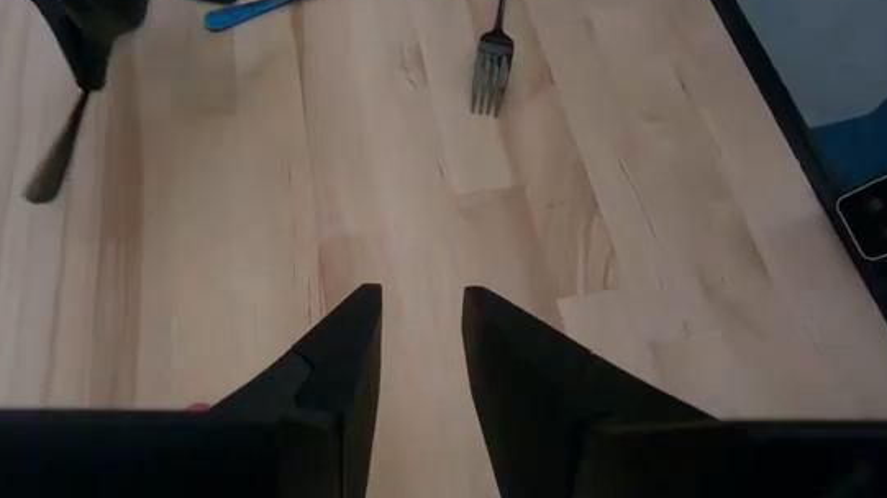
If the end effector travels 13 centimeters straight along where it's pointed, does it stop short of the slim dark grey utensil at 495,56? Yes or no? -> yes
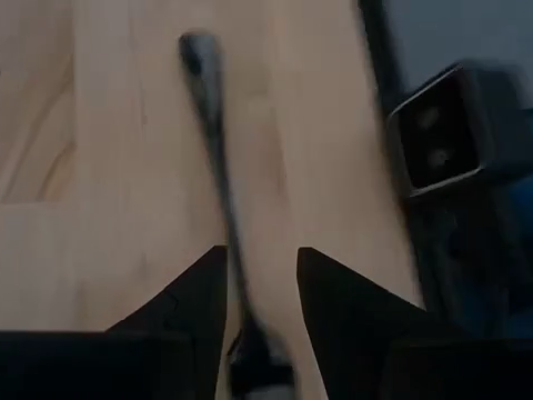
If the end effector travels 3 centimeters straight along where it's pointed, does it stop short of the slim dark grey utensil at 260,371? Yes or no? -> no
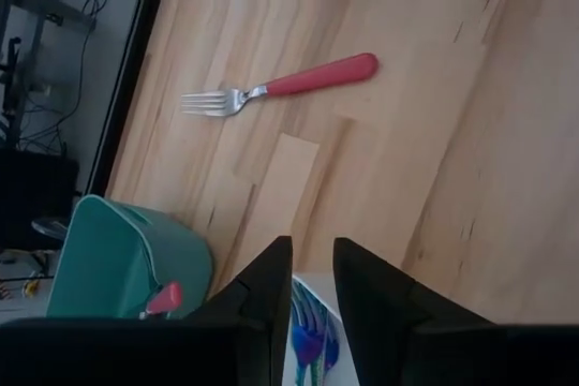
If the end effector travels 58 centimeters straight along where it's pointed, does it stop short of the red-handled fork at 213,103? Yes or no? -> no
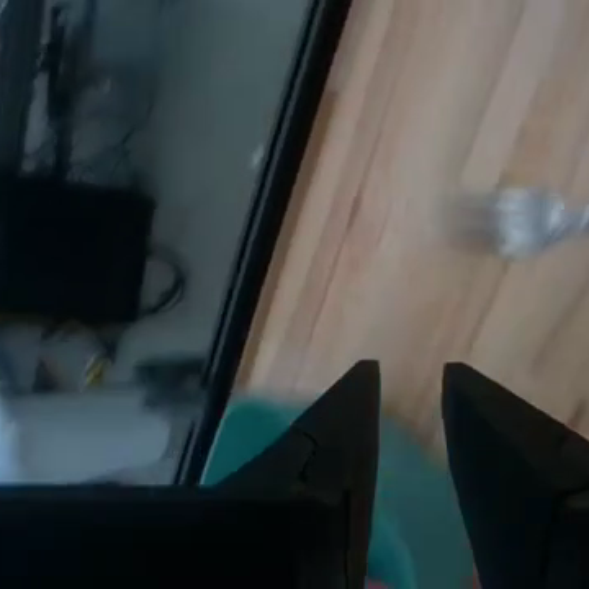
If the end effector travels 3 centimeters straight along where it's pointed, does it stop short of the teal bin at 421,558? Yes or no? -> yes
